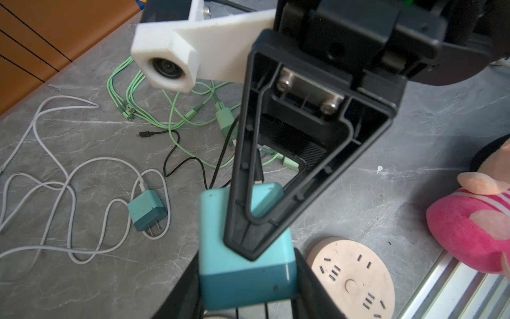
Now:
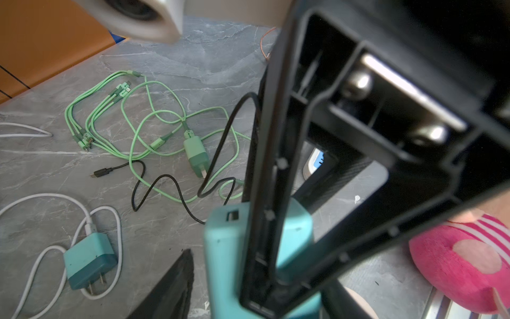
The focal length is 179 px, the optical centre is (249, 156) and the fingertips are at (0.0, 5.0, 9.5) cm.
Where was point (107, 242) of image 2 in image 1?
[157, 197]
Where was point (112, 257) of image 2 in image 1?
[163, 209]
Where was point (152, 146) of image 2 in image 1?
[187, 117]
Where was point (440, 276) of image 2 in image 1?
[452, 240]
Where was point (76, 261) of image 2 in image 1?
[137, 211]
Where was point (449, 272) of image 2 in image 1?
[461, 237]
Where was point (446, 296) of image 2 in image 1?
[455, 257]
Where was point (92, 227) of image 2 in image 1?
[144, 185]
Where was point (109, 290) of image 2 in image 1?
[164, 234]
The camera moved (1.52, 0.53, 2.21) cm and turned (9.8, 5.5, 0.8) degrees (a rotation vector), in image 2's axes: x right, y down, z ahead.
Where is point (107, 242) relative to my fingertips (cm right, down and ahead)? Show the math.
Match in image 1: (157, 197)
Lens distortion: small
With the camera's turn undone = (157, 197) rotated by (-9.8, -5.5, -0.8) degrees = (129, 236)
Disparity in x = 129 − 107 = 22 px
Pixels from centre = 129 − 249 = -120 px
Depth = (focal length × move right − pixels from centre × move ahead) ÷ disparity = (179 × 1.52 − (-120) × 2.21) ÷ 22 = (272.08 − (-265.2)) ÷ 22 = 537.28 ÷ 22 = 24.4 cm
Right of the camera ≈ -19.4 cm
Down from the camera ≈ 11.0 cm
From the fingertips = (right, down, depth) − fingertips = (-19.4, 11.0, 24.4) − (0.0, 5.0, 9.5) = (-19.4, 6.0, 14.9) cm
Is that point where the fingertips would close? no
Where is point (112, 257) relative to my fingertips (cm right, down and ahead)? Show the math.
Match in image 1: (163, 209)
Lens distortion: small
With the camera's turn undone = (163, 209) rotated by (-9.8, -5.5, -0.8) degrees = (134, 250)
Disparity in x = 134 − 112 = 22 px
Pixels from centre = 134 − 249 = -115 px
Depth = (focal length × move right − pixels from centre × move ahead) ÷ disparity = (179 × 1.52 − (-115) × 2.21) ÷ 22 = (272.08 − (-254.15)) ÷ 22 = 526.23 ÷ 22 = 23.9 cm
Right of the camera ≈ -18.3 cm
Down from the camera ≈ 12.7 cm
From the fingertips = (right, down, depth) − fingertips = (-18.3, 12.7, 23.9) − (0.0, 5.0, 9.5) = (-18.3, 7.7, 14.4) cm
Is that point where the fingertips would close? no
